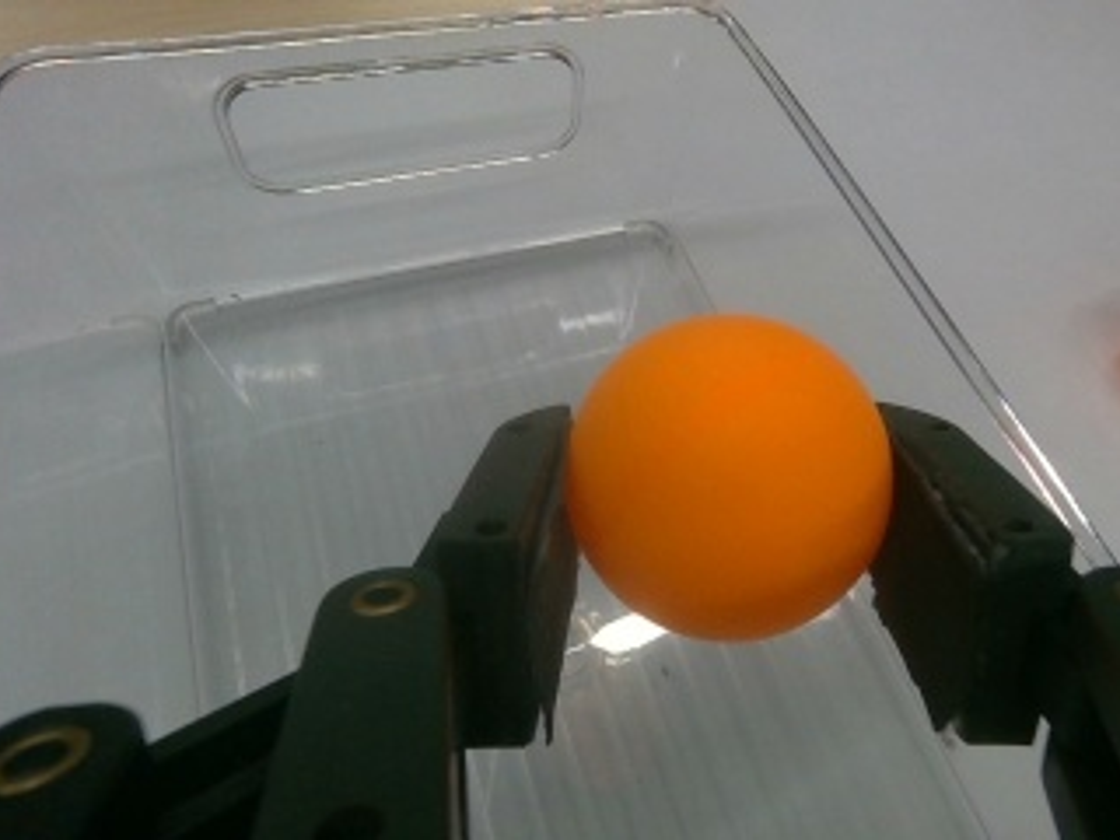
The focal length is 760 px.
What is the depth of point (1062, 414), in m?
0.239
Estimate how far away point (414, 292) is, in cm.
22.7
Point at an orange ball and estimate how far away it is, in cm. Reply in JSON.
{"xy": [733, 470], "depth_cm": 6.9}
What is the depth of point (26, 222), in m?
0.220
